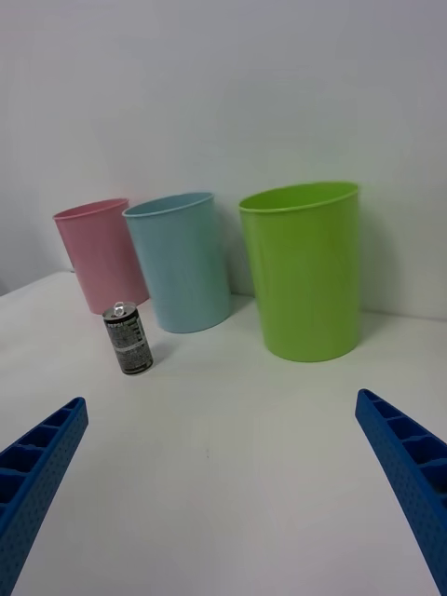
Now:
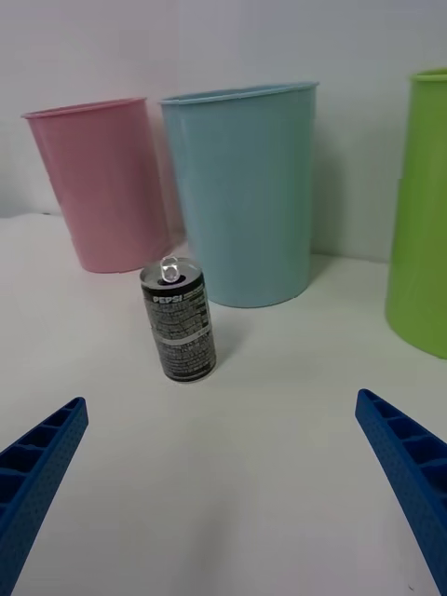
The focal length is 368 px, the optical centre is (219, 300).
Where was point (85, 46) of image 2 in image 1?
[94, 166]
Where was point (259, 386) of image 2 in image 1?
[171, 376]
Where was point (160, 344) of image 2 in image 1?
[116, 351]
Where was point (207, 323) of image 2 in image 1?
[141, 339]
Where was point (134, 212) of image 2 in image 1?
[121, 273]
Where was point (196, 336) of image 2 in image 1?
[134, 346]
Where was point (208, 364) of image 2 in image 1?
[145, 364]
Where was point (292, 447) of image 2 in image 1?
[175, 403]
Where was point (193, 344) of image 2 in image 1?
[132, 351]
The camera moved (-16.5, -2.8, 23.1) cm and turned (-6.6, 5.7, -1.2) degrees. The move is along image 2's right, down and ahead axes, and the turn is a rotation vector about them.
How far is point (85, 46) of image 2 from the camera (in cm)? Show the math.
Match in image 1: (94, 166)
Lens distortion: too large to triangulate
Estimated depth ≈ 55.8 cm
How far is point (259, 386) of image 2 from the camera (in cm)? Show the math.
Match in image 1: (171, 376)
Lens distortion: small
Corrected for the turn = (171, 376) rotated by (6.6, -5.7, 1.2) degrees = (133, 332)
Disparity in x = 133 − 259 = -126 px
Pixels from centre = 133 − 219 = -86 px
Depth = (focal length × move right − pixels from centre × move ahead) ÷ disparity = (368 × (-16.5) − (-86) × 23.1) ÷ (-126) = (-6072 − (-1986.6)) ÷ (-126) = -4085.4 ÷ (-126) = 32.4 cm
